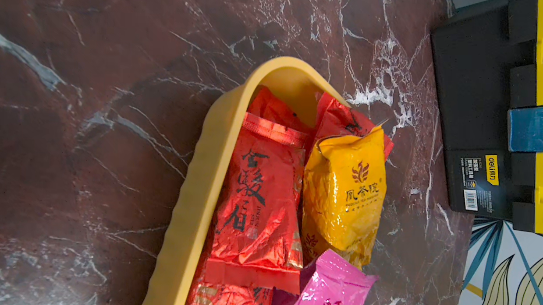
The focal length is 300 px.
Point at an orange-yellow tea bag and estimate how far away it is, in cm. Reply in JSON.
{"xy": [344, 190], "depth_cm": 17.8}
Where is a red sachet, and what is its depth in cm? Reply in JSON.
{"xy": [257, 244], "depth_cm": 15.7}
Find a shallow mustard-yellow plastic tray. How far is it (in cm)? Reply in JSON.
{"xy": [292, 78], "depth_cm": 20.4}
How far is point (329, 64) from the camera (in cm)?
31.6
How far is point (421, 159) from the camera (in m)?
0.492
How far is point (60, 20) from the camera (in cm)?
16.2
